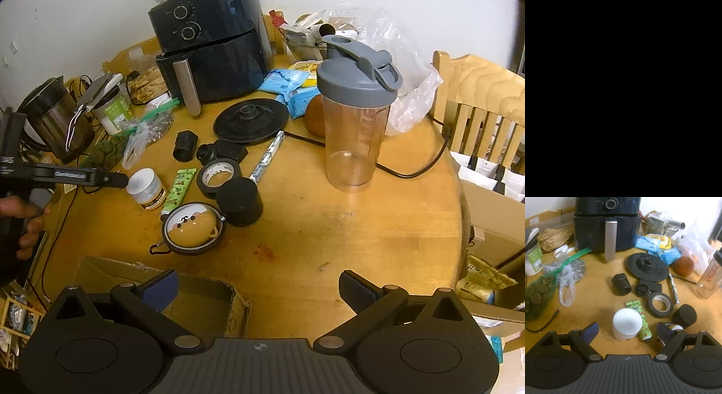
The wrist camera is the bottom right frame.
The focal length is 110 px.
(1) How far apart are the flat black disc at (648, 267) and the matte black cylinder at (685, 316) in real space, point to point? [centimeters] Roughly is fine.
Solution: roughly 19cm
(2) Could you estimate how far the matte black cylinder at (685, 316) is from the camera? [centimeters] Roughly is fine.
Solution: roughly 24cm
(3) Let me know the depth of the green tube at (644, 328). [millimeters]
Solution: roughly 233mm
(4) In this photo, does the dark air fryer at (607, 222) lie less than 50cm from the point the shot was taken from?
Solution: yep
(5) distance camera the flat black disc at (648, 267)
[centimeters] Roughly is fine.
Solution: roughly 35cm
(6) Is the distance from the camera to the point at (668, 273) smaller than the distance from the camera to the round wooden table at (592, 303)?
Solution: nope
